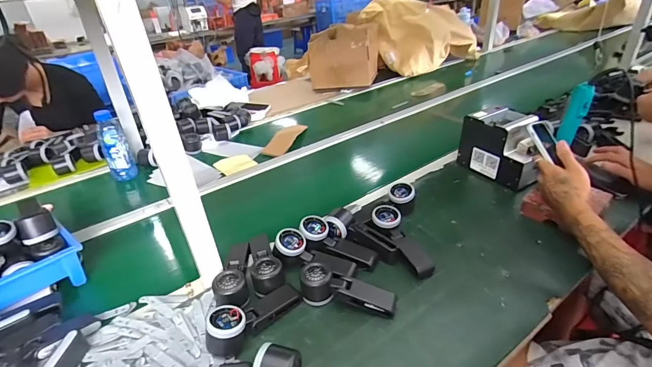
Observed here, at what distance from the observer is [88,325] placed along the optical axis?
1.944 feet

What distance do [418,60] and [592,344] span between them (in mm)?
1413

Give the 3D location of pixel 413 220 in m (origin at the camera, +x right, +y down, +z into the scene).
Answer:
(0.198, 0.082, 0.803)

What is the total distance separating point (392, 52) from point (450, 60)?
0.391 m

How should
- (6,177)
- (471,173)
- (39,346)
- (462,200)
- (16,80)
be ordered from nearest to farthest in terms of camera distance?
(39,346), (462,200), (471,173), (6,177), (16,80)

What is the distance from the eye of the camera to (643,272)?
1.828 feet

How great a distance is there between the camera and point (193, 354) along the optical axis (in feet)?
1.760

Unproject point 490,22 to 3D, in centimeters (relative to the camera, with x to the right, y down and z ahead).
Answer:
(95.2, -93.4, 207.4)

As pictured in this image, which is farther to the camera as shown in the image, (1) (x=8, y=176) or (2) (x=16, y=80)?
(2) (x=16, y=80)

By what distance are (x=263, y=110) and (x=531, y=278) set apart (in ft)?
3.763

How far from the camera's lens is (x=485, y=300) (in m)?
0.608

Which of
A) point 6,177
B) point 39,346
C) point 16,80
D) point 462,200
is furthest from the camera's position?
point 16,80

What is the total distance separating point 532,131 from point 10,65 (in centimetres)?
155.5

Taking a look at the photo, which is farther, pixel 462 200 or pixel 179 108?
pixel 179 108

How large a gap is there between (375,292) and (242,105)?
1141 millimetres

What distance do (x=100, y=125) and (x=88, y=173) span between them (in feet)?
0.794

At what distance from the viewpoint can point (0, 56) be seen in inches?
43.90

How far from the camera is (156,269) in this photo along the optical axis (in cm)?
82.8

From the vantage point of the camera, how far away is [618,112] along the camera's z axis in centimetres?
117.9

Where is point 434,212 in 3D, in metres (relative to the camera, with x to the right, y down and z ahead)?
(0.247, 0.066, 0.817)

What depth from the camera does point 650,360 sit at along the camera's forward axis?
2.218ft

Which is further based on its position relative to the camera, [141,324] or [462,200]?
[462,200]

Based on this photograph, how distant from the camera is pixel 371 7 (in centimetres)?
183.1
